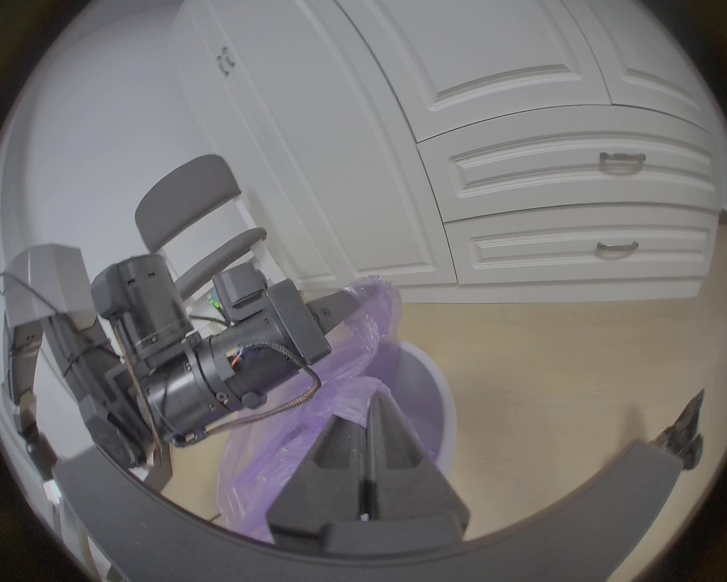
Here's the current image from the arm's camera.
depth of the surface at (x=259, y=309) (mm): 132
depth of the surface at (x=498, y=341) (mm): 402
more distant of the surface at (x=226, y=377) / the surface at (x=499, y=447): surface at (x=499, y=447)
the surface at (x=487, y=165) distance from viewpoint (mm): 291
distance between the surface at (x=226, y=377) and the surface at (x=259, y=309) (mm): 52
